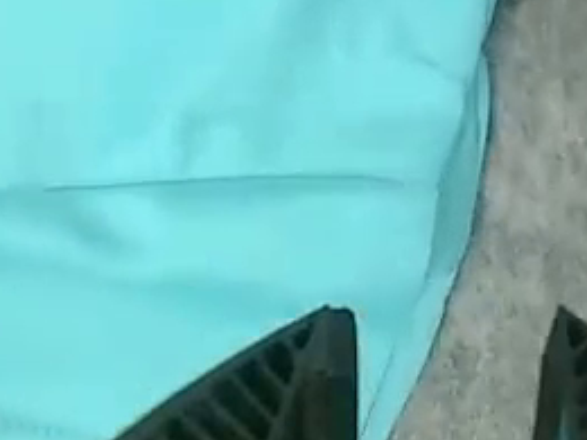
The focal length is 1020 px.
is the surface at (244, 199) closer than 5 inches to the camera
no
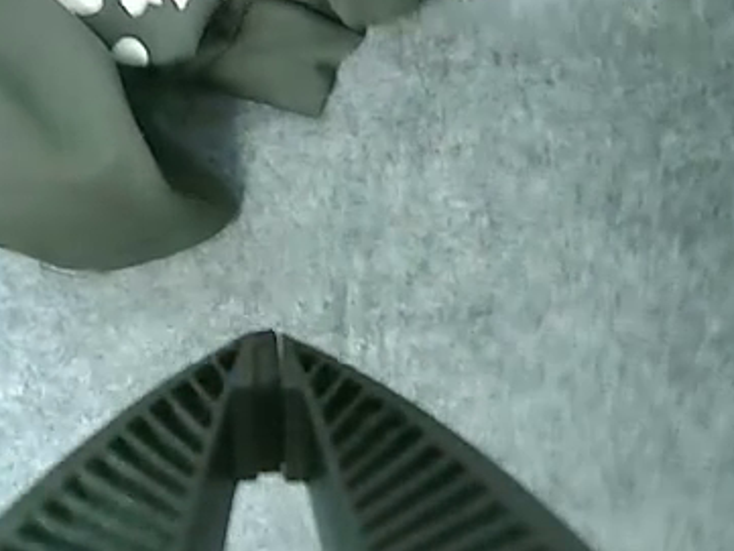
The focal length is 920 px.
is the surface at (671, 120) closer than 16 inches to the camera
yes
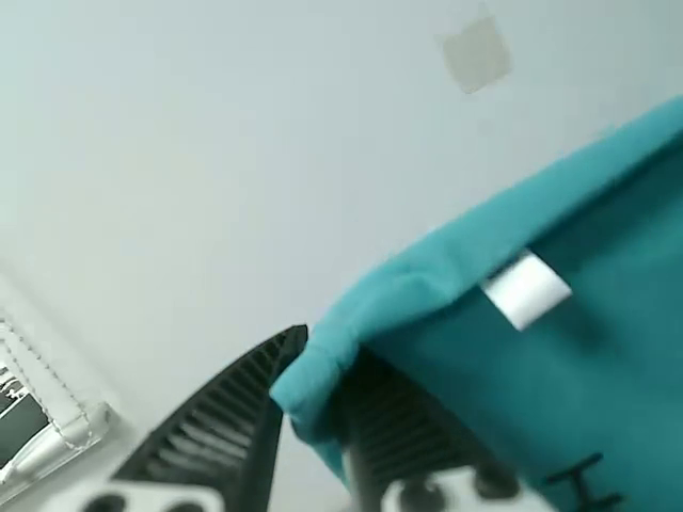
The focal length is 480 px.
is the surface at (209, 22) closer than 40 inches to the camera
yes
